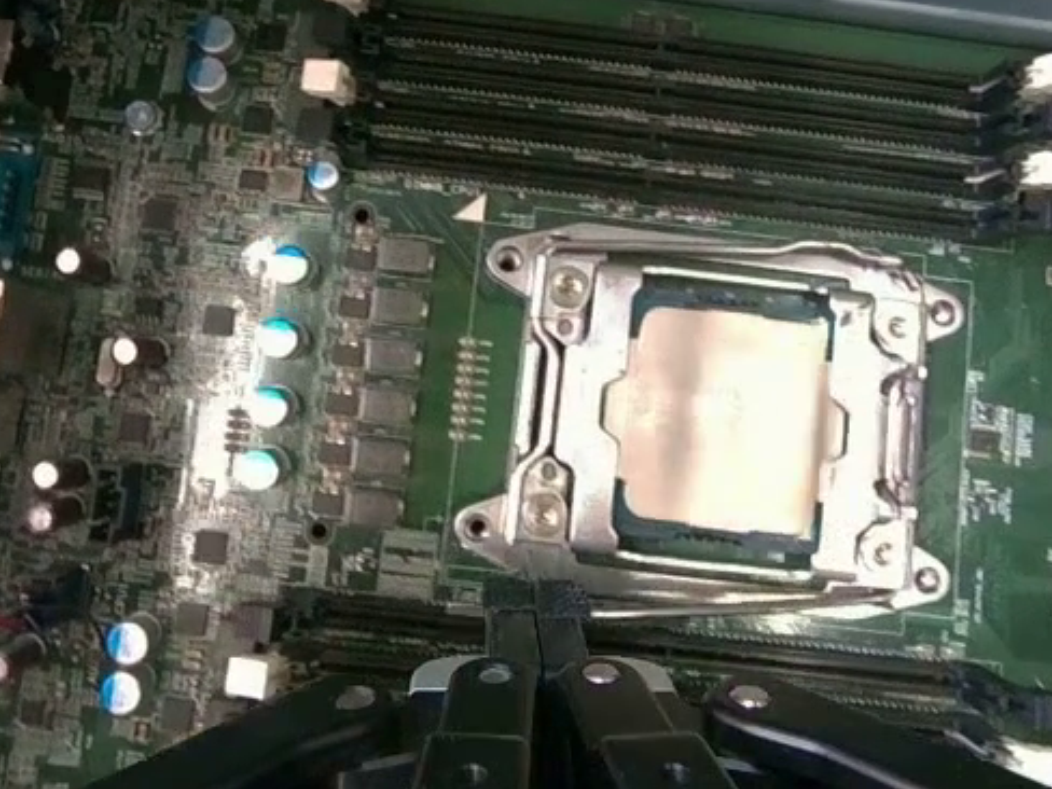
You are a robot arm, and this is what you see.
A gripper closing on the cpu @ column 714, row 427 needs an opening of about 45 mm.
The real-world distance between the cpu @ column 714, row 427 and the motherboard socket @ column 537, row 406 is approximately 36 mm.
